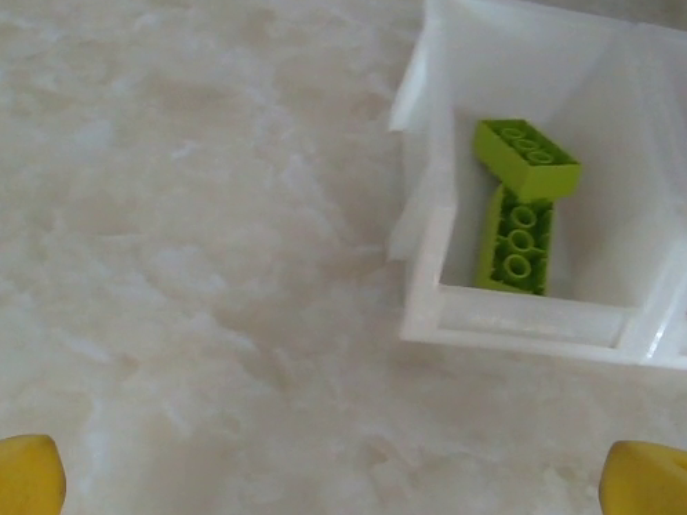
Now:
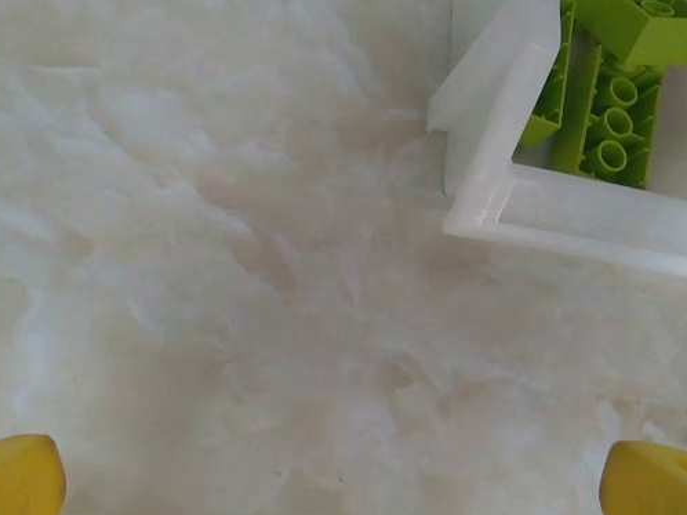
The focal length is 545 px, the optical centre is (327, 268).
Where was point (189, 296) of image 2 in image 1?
[210, 398]
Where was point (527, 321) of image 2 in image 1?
[479, 405]
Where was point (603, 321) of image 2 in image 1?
[544, 401]
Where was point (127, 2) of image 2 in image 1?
[162, 185]
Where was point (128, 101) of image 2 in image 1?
[163, 256]
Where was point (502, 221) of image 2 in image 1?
[443, 327]
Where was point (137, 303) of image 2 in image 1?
[171, 406]
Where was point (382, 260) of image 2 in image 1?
[358, 363]
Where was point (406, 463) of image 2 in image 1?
out of view
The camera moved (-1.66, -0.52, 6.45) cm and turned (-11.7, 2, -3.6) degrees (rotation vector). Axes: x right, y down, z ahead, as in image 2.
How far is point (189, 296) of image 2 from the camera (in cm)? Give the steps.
Match in image 1: (210, 398)
Lens distortion: small
Corrected for the turn = (210, 398) rotated by (11.7, -2, 3.6) degrees = (189, 277)
Disparity in y = 277 − 296 = -19 px
Pixels from centre = 277 − 268 = 9 px
Depth = (focal length × move down − pixels from centre × move ahead) ÷ disparity = (545 × (-0.52) − 9 × 6.45) ÷ (-19) = (-283.4 − 58.05) ÷ (-19) = -341.45 ÷ (-19) = 18.0 cm
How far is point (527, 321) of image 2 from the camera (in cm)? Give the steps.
Match in image 1: (479, 405)
Lens distortion: small
Corrected for the turn = (479, 405) rotated by (11.7, -2, 3.6) degrees = (449, 299)
Disparity in x = 449 − 527 = -78 px
Pixels from centre = 449 − 327 = 122 px
Depth = (focal length × move right − pixels from centre × move ahead) ÷ disparity = (545 × (-1.66) − 122 × 6.45) ÷ (-78) = (-904.7 − 786.9) ÷ (-78) = -1691.6 ÷ (-78) = 21.7 cm
